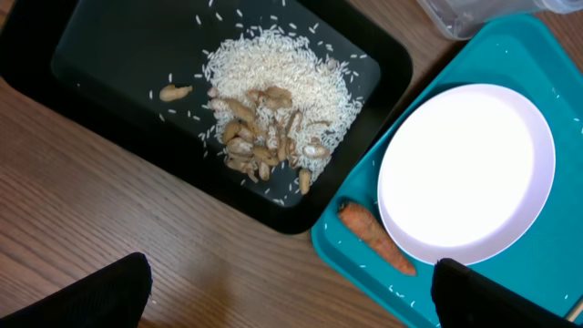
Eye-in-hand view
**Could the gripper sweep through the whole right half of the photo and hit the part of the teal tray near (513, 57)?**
yes

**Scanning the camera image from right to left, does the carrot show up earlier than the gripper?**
yes

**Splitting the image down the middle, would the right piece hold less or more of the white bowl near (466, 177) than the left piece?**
more

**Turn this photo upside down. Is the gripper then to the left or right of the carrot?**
right

